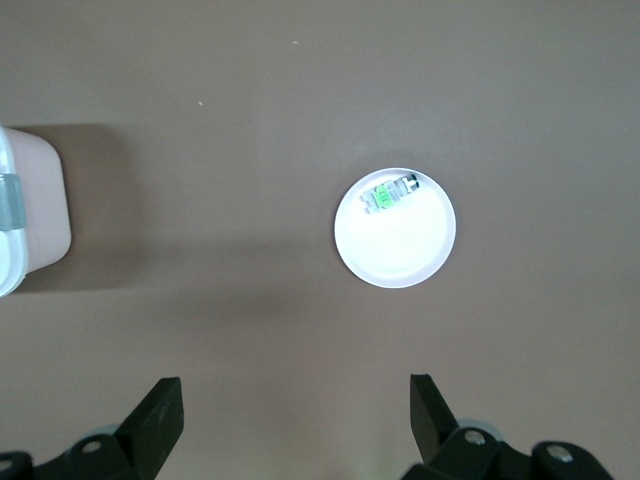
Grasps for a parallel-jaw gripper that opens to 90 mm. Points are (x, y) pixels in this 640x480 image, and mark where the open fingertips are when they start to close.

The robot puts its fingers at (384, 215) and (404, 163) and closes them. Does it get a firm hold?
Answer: Yes

